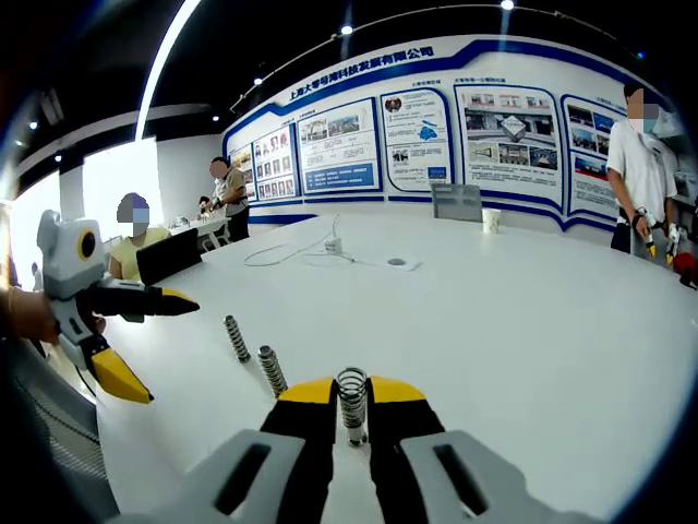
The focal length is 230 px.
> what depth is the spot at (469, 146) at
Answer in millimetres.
Its depth is about 1631 millimetres.
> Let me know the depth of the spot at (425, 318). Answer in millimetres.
Estimated at 291 millimetres.
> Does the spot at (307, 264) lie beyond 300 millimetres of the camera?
Yep
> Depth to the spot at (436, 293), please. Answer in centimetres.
35.1 centimetres, roughly.
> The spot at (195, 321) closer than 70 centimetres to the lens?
Yep
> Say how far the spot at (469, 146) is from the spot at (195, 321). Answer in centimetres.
That's roughly 219.0 centimetres.
